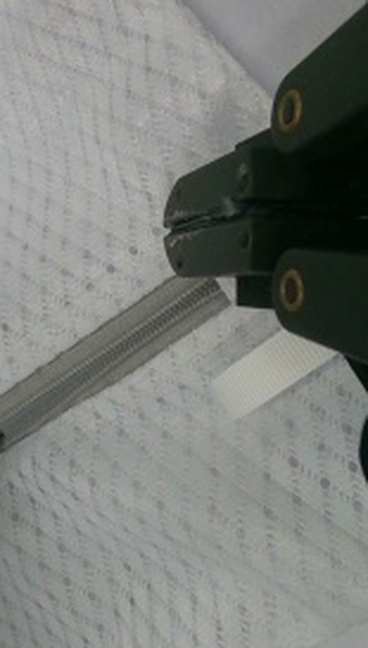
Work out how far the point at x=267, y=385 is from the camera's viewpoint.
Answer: around 10.3 centimetres
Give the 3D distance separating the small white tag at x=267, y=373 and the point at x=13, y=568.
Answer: around 11.0 centimetres
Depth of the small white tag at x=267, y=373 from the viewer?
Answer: around 10.1 centimetres
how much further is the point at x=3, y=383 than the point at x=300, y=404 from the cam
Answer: around 3.9 centimetres
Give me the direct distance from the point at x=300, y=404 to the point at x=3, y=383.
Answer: around 8.4 centimetres
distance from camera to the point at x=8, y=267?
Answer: around 14.1 centimetres
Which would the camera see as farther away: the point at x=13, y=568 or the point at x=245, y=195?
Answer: the point at x=13, y=568
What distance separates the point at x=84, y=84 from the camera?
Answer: around 11.8 centimetres
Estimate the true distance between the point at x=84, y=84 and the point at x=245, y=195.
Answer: around 6.8 centimetres
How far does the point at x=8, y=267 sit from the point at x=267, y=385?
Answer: around 8.0 centimetres
